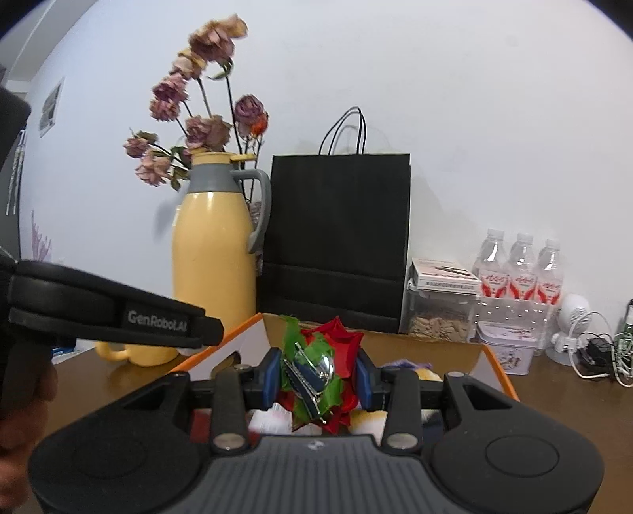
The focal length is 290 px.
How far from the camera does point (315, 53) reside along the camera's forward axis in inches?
20.12

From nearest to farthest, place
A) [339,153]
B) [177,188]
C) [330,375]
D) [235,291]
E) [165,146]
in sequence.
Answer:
[330,375]
[235,291]
[177,188]
[339,153]
[165,146]

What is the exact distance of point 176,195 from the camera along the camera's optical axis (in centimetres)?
72.4

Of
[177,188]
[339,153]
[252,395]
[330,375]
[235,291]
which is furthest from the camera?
[339,153]

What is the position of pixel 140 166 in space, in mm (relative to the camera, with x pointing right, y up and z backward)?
(-328, 221, -444)

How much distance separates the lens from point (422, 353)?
37.1cm

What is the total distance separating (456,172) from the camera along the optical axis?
1.588 ft

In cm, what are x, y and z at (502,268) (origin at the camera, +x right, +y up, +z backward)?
(33.2, 3.1, -45.2)

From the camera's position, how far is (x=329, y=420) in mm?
119

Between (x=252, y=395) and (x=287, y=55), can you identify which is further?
(x=287, y=55)

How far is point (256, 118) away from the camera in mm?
410

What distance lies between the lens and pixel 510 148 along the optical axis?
1.414ft

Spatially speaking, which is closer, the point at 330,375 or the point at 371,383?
the point at 371,383

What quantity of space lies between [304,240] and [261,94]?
15.44 inches

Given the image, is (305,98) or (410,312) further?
(305,98)

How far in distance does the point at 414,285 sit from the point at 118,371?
0.47 meters

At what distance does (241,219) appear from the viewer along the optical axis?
424mm

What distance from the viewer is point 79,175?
90.6 centimetres

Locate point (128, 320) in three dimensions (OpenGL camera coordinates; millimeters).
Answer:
(-77, -14, -102)

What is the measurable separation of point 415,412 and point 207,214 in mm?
401

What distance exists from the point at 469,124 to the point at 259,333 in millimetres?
536

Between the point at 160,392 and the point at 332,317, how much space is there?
43.6cm

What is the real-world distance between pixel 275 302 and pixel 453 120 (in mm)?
496
